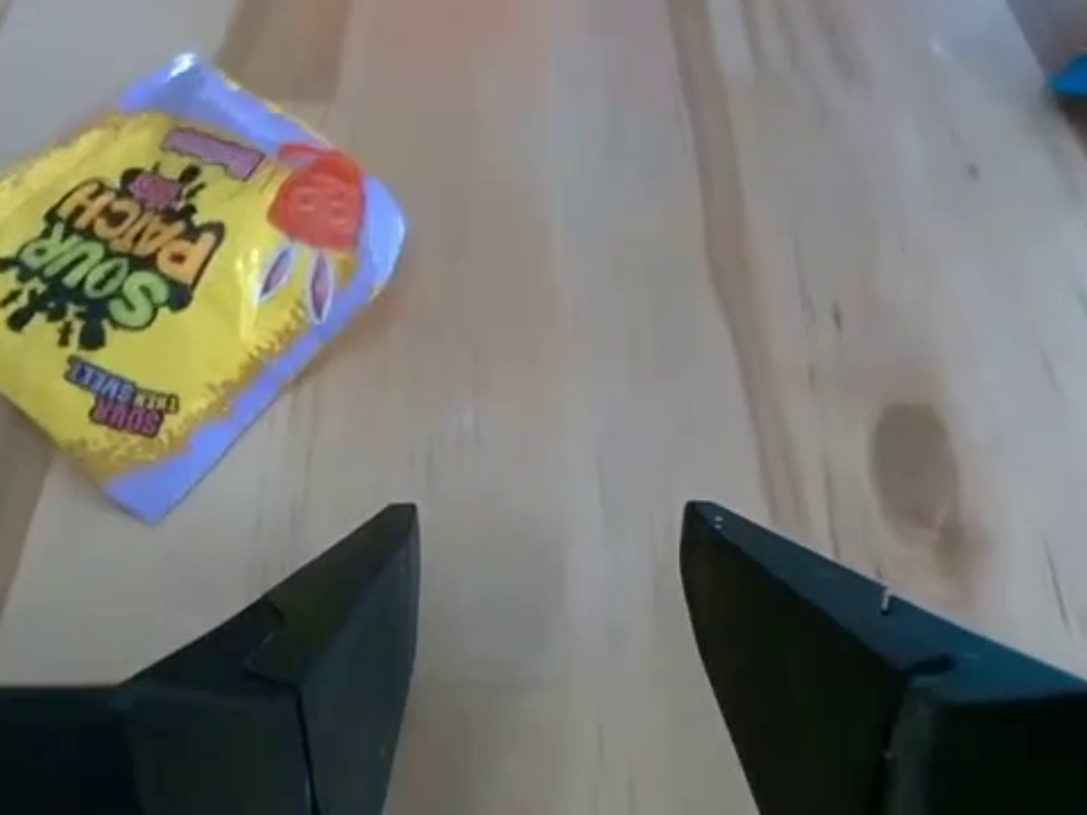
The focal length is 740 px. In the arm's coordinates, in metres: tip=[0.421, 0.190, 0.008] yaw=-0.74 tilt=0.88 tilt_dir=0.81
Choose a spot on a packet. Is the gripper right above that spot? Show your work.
Packet: at (141, 250)
Spot straight below the gripper: (553, 565)
Offset right in the image: about -0.073 m
Offset up in the image: about 0.051 m
Image right, in the arm's axes = (cos(yaw), sin(yaw)) = (cos(-0.74), sin(-0.74)) = (0.738, -0.674)
Image up, in the arm's axes = (-sin(yaw), cos(yaw)) = (0.674, 0.738)
Move = offset right * image right + offset up * image up = -0.073 * (0.738, -0.674) + 0.051 * (0.674, 0.738) = (-0.019, 0.087) m
Goal = tip + move = (0.421, 0.190) + (-0.019, 0.087) = (0.402, 0.277) m
Length of the move = sqrt((-0.019)^2 + 0.087^2) = 0.089 m
Lined up (within 0.02 m)? 0.089 >= 0.02, so no
